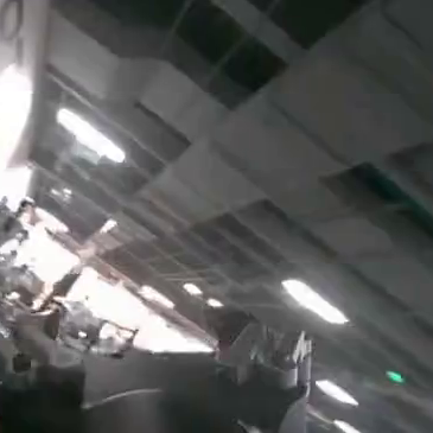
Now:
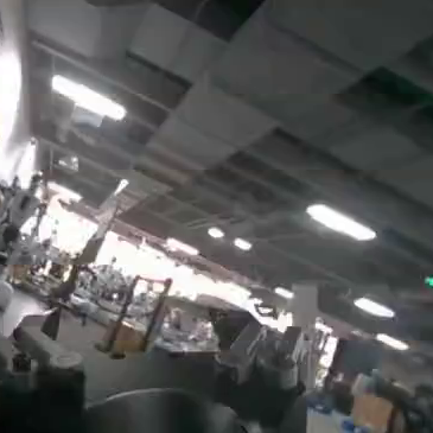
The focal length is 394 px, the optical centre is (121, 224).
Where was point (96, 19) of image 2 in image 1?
[113, 66]
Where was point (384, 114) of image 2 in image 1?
[367, 206]
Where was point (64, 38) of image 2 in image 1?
[79, 77]
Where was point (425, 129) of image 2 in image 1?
[402, 228]
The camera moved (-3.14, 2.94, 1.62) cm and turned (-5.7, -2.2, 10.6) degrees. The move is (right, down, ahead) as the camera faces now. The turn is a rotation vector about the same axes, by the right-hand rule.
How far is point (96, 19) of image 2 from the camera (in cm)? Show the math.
Same point in image 1: (113, 66)
Lens distortion: small
Without the rotation = (113, 66) rotated by (5.7, 2.2, -10.6) degrees = (94, 22)
Disparity in y = 22 - 19 = 3 px, too small to triangulate
Depth by eye ~ 477.1 cm
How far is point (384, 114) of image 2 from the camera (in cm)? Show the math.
Same point in image 1: (367, 206)
Lens distortion: too large to triangulate
Depth by eye ~ 374.9 cm
